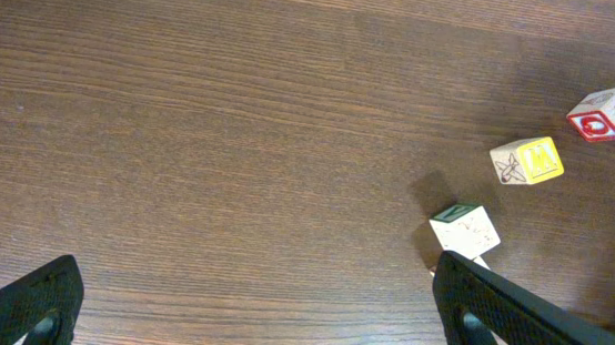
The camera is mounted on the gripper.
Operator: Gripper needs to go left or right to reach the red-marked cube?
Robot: Right
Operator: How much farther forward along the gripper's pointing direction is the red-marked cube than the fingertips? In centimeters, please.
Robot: 20.2 centimetres
